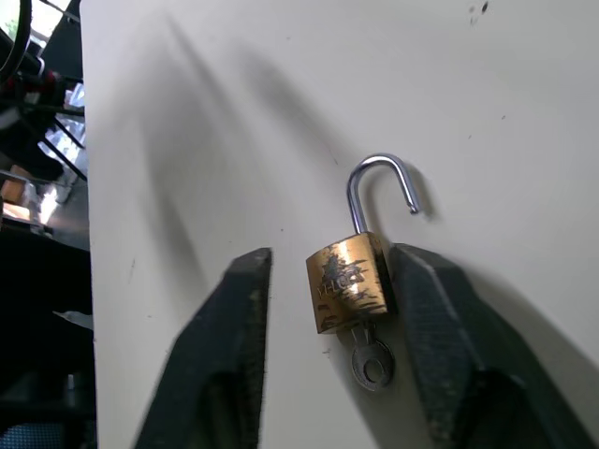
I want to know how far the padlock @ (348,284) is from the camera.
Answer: ~9cm.
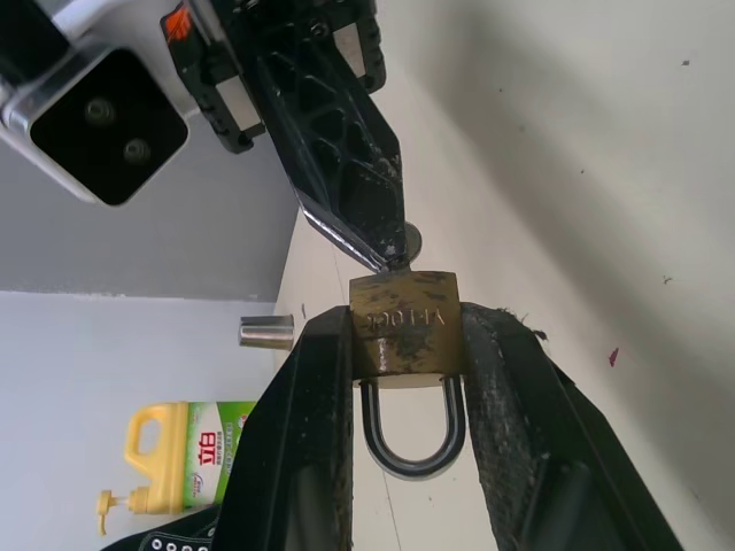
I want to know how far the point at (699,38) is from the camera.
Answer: ~13cm.
